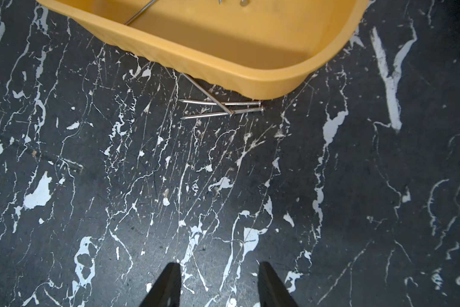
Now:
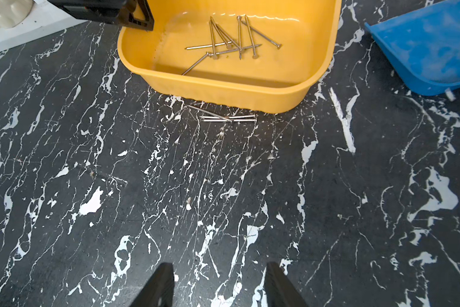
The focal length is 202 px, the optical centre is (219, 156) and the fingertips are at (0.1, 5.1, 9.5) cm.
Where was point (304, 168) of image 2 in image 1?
[326, 152]
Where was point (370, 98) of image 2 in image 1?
[432, 45]
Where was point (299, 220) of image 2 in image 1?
[314, 222]
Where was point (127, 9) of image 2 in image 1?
out of view
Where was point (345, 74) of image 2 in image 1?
[398, 5]
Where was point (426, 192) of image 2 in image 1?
out of view
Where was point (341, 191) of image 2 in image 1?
[374, 184]
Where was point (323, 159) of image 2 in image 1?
[353, 139]
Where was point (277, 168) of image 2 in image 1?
[287, 150]
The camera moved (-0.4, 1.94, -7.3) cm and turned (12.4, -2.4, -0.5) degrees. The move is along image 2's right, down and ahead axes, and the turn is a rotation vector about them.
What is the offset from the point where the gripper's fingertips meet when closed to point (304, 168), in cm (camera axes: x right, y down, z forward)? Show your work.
Match in image 1: (326, 152)
Lens distortion: small
Without the rotation = (326, 152) rotated by (-12.4, 2.4, 0.5) degrees = (339, 198)
Disparity in x = 339 - 304 = 35 px
Pixels from centre = 339 - 219 = 120 px
Depth = (focal length × move right - pixels from centre × move ahead) / disparity = (202 × (-0.4) - 120 × (-7.3)) / 35 = (-80.8 - (-876)) / 35 = 795.2 / 35 = 22.7 cm
Right of the camera = (x - centre x) × depth / focal length = (304 - 219) × 22.7 / 202 = 9.6 cm
Down from the camera = (y - centre y) × depth / focal length = (168 - 156) × 22.7 / 202 = 1.3 cm
From the fingertips = (right, down, depth) - fingertips = (9.6, 1.3, 22.7) - (0.1, 5.1, 9.5) = (9.5, -3.8, 13.2) cm
If I closed now, would that point be between the fingertips? no
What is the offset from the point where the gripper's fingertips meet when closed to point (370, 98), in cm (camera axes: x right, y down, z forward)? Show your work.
Match in image 1: (432, 45)
Lens distortion: small
Without the rotation = (432, 45) rotated by (-12.4, 2.4, 0.5) degrees = (431, 95)
Disparity in x = 431 - 370 = 61 px
Pixels from centre = 431 - 219 = 212 px
Depth = (focal length × move right - pixels from centre × move ahead) / disparity = (202 × (-0.4) - 212 × (-7.3)) / 61 = (-80.8 - (-1547.6)) / 61 = 1466.8 / 61 = 24.0 cm
Right of the camera ≈ 18.0 cm
Down from the camera ≈ -6.5 cm
From the fingertips = (right, down, depth) - fingertips = (18.0, -6.5, 24.0) - (0.1, 5.1, 9.5) = (17.9, -11.6, 14.5) cm
If I closed now, would that point be between the fingertips? no
